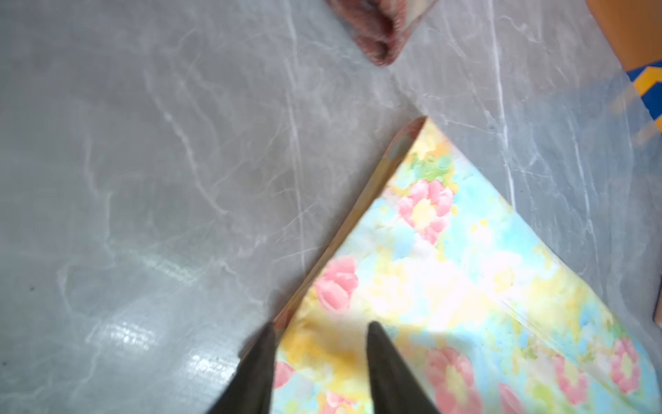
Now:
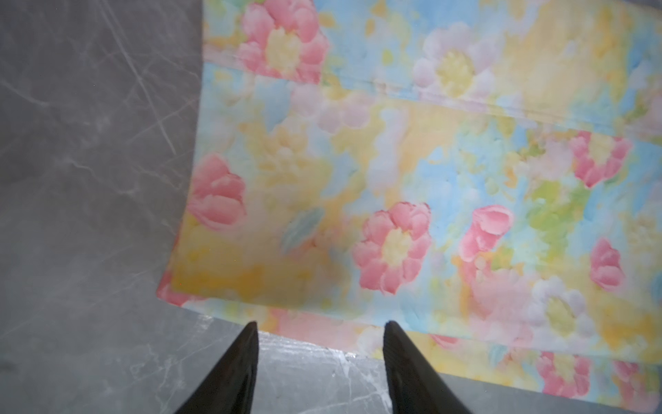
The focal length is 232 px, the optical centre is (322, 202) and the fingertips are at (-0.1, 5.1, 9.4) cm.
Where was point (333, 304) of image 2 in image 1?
out of view
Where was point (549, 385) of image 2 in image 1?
out of view
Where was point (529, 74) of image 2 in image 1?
[536, 301]
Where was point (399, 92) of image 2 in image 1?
[470, 274]
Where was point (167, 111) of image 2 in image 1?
[310, 245]
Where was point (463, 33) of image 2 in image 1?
[517, 261]
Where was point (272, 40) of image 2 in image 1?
[420, 204]
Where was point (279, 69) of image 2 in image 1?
[415, 222]
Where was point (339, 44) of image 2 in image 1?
[454, 228]
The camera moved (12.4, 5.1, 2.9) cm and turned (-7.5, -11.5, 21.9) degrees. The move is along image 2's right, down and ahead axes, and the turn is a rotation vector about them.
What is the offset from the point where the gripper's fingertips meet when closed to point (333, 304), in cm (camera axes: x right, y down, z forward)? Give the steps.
In image 1: out of view, so can't triangulate
Depth ≈ 12.6 cm
Right of the camera ≈ 0.6 cm
Down from the camera ≈ 5.2 cm
Offset = (right, down, depth) - fingertips = (0.6, 5.2, 12.6) - (-0.1, 5.1, 9.4) = (0.7, 0.1, 3.2) cm
Between the fingers? no
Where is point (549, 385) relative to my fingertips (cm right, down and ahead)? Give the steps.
In image 1: out of view, so can't triangulate
Depth ≈ 16.2 cm
Right of the camera ≈ 15.9 cm
Down from the camera ≈ 11.9 cm
Offset = (right, down, depth) - fingertips = (15.9, 11.9, 16.2) - (-0.1, 5.1, 9.4) = (16.0, 6.8, 6.8) cm
Between the fingers? no
